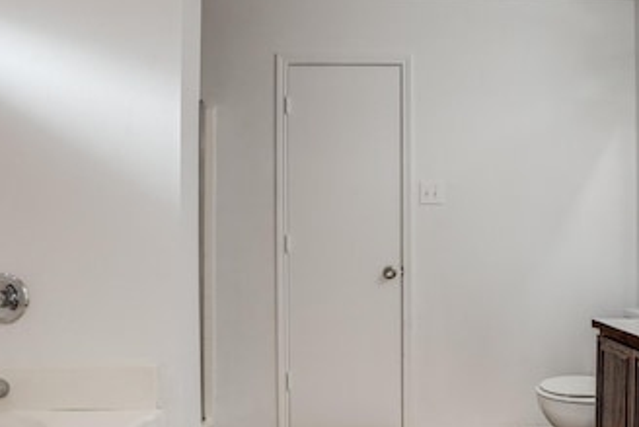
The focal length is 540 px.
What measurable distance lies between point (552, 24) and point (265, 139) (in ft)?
5.52

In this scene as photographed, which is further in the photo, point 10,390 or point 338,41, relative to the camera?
point 338,41

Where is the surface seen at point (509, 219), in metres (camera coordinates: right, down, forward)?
(1.05, 0.03, 2.85)

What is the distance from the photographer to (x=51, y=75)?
2061mm

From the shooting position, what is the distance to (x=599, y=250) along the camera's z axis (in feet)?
9.12

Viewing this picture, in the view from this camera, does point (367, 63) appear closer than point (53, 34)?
No

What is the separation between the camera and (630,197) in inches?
109

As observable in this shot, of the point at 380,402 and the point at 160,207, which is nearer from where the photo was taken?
the point at 160,207

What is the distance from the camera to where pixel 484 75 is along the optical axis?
2.91 m

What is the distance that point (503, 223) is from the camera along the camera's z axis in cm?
285

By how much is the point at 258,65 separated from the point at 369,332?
1.55 m

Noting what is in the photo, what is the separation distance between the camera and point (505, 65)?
9.53 ft

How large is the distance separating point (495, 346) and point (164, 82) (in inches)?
80.8

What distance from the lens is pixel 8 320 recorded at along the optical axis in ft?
6.59

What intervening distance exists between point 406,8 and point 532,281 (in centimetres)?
163

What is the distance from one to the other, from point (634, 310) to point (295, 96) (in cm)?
207

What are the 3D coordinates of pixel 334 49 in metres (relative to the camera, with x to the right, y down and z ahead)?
(0.11, -0.87, 3.00)

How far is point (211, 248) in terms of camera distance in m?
3.00

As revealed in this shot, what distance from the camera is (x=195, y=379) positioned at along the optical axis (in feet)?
6.84

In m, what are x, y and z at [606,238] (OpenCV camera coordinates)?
(1.59, 0.14, 2.78)

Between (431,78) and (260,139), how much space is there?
0.98m
